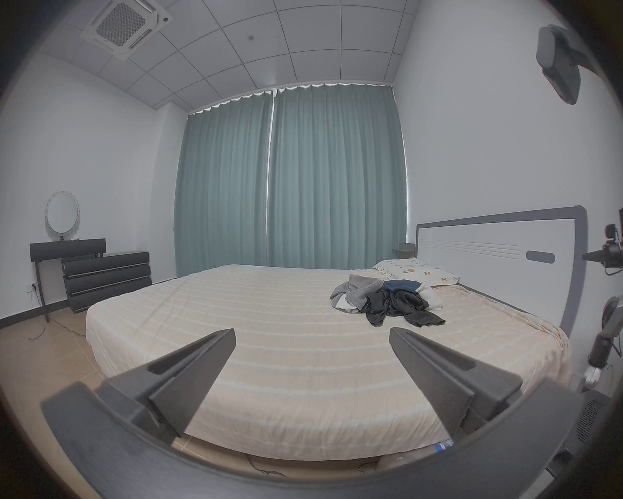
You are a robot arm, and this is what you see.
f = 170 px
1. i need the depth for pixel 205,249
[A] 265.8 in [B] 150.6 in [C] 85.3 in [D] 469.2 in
C
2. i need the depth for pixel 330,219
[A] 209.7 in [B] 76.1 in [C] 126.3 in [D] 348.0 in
B
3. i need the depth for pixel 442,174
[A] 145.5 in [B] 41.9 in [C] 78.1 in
B
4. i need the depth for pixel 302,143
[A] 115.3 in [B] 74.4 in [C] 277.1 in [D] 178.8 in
B
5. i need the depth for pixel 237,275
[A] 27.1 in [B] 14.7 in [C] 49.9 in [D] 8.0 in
C
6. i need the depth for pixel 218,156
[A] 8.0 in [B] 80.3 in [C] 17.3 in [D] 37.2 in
B
